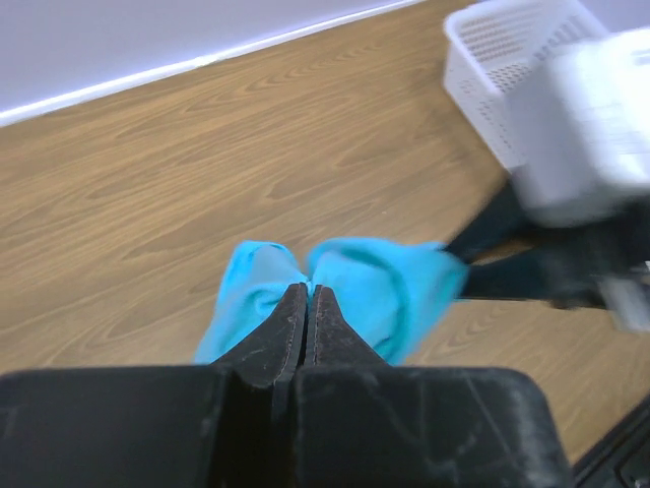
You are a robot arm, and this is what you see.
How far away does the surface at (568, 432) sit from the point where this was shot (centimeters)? 47.3 cm
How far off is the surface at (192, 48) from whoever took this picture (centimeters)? 57.6 cm
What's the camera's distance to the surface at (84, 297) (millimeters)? 438 mm
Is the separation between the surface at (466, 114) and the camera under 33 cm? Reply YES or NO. NO
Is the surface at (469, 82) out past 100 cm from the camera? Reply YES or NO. NO
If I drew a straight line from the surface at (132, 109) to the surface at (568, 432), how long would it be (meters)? 0.695 m
